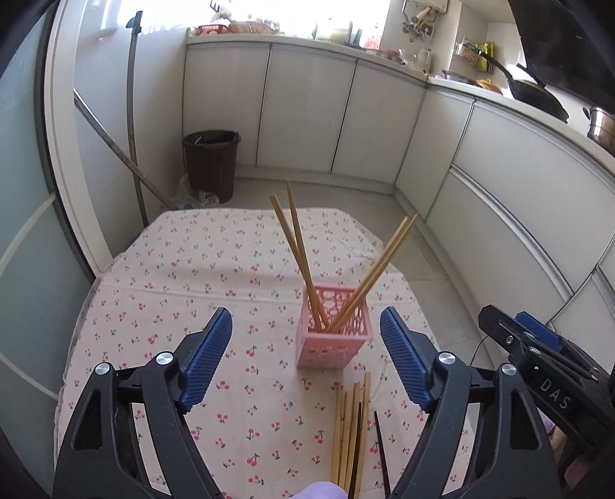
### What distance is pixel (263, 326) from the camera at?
About 13.3in

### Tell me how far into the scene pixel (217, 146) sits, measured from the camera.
About 31.7in

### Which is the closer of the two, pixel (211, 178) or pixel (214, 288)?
Pixel (214, 288)

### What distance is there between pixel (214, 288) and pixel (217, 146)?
About 26.1in

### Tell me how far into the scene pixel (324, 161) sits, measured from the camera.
About 47.1in

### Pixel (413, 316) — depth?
About 15.6in

